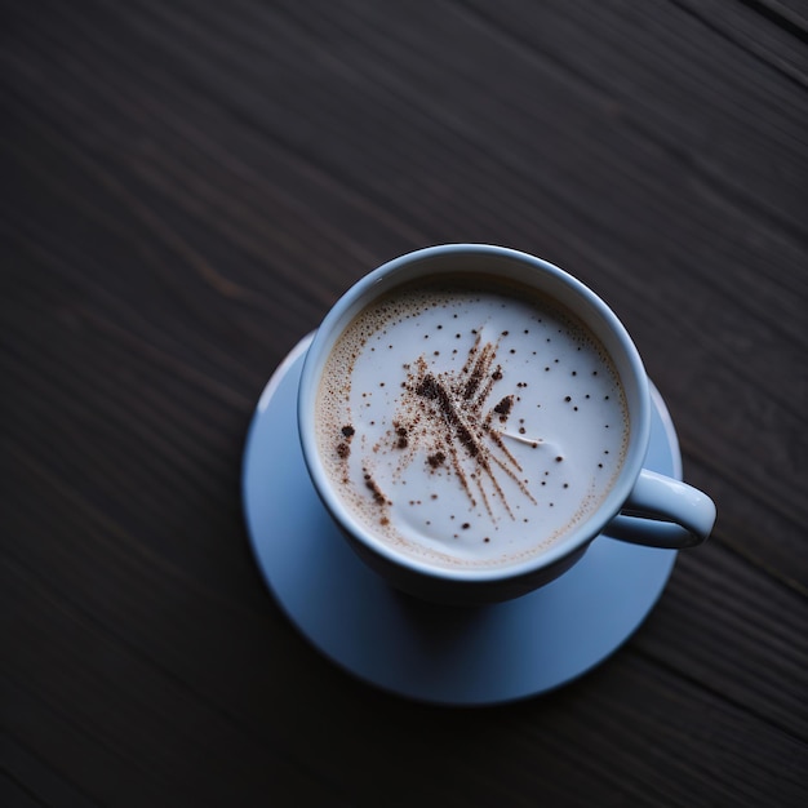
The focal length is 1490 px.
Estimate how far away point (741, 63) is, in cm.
48.4
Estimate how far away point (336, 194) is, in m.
0.480
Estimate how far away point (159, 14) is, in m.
0.494
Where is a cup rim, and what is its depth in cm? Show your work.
Pixel: (576, 532)
Endpoints: (307, 354), (638, 475)
Apparent size = sqrt((638 - 307)**2 + (475 - 354)**2) = 352 px
Actual size ~ 9.1 cm
Distance = focal length * actual size / apparent size = 1490 * 9.1 / 352 = 38.5 cm
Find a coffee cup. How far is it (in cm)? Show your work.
Pixel: (484, 426)
Endpoints: (318, 329), (697, 542)
Apparent size = sqrt((697 - 318)**2 + (542 - 329)**2) = 435 px
Actual size ~ 11.7 cm
Distance = focal length * actual size / apparent size = 1490 * 11.7 / 435 = 40.1 cm
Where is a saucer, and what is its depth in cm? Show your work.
Pixel: (425, 629)
Endpoints: (247, 524), (622, 640)
Apparent size = sqrt((622 - 247)**2 + (640 - 524)**2) = 393 px
Actual size ~ 11.4 cm
Distance = focal length * actual size / apparent size = 1490 * 11.4 / 393 = 43.2 cm
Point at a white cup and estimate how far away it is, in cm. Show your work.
Pixel: (616, 511)
Endpoints: (333, 306), (689, 546)
Apparent size = sqrt((689 - 333)**2 + (546 - 306)**2) = 429 px
Actual size ~ 11.2 cm
Distance = focal length * actual size / apparent size = 1490 * 11.2 / 429 = 38.9 cm
